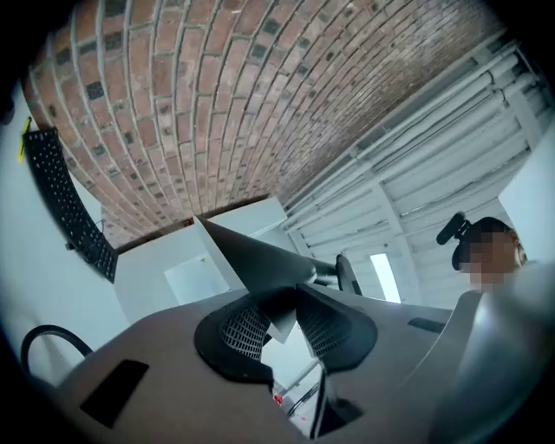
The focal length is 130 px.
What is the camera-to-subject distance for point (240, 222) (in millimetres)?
1081

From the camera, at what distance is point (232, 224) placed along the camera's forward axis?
1.045 m

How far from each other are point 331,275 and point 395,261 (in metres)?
2.011

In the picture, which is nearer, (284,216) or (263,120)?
(263,120)

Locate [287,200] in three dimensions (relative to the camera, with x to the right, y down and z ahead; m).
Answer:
(0.105, -0.354, 2.111)

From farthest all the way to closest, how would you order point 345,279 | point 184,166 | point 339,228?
point 339,228, point 184,166, point 345,279

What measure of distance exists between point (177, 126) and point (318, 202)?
1.638 meters

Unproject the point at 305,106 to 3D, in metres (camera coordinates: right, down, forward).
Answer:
(0.110, -0.521, 0.467)

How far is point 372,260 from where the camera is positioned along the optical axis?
4.385ft

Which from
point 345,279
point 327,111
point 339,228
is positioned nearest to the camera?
point 345,279

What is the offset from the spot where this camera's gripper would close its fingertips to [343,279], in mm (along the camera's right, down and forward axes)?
(96, 42, 85)

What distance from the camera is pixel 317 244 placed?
253.9cm

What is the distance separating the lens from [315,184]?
5.392 feet

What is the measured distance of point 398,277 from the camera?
4.764 feet

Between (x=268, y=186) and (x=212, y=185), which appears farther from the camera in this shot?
(x=268, y=186)

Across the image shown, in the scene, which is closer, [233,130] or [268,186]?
[233,130]

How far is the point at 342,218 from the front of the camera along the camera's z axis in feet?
6.322

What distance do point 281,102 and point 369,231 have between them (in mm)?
1841

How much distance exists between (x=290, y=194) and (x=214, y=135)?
148.6cm

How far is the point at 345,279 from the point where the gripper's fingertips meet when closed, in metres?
0.134

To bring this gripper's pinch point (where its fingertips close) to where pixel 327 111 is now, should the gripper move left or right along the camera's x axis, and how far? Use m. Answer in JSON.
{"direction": "right", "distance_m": 0.235}

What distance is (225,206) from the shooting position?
3.618 ft

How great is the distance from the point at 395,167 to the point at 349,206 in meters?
0.918

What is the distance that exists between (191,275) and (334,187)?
5.816ft

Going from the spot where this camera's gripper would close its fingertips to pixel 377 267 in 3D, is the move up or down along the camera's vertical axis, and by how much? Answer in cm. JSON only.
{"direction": "down", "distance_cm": 48.3}

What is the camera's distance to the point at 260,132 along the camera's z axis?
0.520 metres

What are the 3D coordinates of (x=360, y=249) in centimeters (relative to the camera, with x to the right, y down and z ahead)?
(123.9, 42.2, 184.5)
